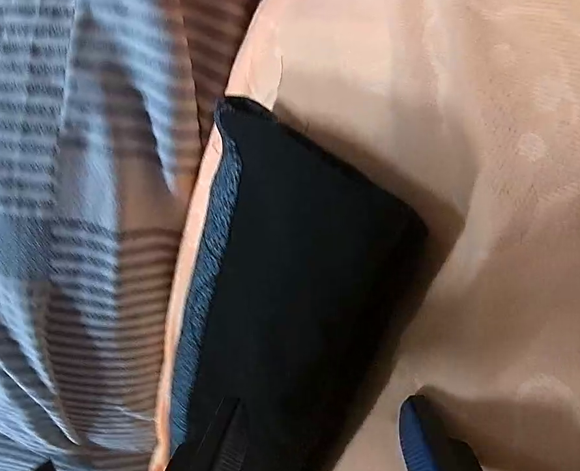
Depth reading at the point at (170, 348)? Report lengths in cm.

36.6

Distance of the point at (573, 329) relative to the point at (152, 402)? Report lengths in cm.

44.1

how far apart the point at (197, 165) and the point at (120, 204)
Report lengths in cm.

6.5

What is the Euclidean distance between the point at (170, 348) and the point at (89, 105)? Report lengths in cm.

23.5

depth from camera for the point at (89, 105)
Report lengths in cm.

24.4

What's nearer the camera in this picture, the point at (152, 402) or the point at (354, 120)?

point at (354, 120)

